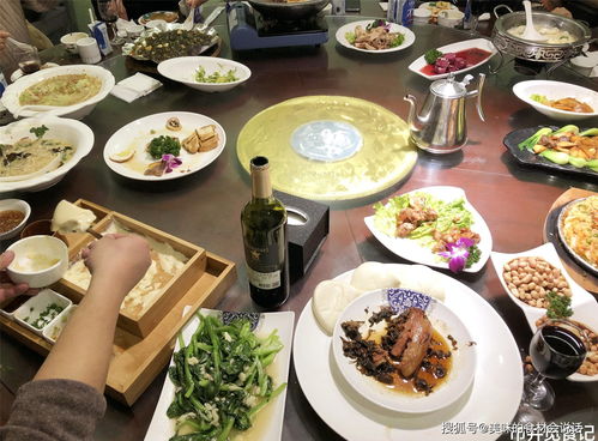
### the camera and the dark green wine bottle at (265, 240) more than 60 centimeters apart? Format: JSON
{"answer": true}

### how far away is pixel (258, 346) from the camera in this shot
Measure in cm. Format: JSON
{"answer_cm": 97.7}

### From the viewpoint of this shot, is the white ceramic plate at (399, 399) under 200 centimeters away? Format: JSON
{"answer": true}

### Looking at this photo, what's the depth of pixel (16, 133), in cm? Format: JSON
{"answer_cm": 142.8}

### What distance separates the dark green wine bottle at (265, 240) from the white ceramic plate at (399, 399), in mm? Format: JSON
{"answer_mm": 341}

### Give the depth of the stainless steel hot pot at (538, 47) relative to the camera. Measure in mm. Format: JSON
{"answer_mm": 1563}

